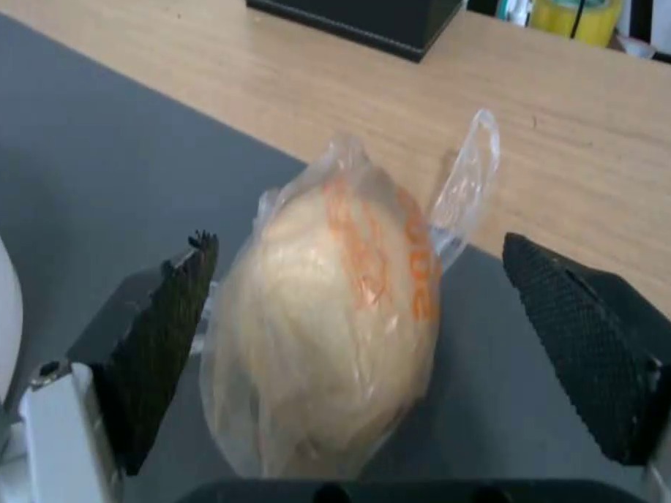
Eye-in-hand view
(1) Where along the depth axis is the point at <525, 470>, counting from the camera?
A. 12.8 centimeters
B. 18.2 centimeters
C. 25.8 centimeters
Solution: A
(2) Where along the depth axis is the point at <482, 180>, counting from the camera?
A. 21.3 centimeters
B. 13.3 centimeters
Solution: A
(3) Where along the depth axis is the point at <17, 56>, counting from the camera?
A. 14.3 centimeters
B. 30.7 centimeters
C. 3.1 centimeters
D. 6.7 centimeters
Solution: B
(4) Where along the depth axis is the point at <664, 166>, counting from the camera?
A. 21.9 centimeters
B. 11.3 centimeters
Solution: A
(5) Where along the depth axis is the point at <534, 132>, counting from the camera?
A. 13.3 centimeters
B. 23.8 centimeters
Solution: B
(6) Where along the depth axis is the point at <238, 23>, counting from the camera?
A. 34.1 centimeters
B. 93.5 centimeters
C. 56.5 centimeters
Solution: A
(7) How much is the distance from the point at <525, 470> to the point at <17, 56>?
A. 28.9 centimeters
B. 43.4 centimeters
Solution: B
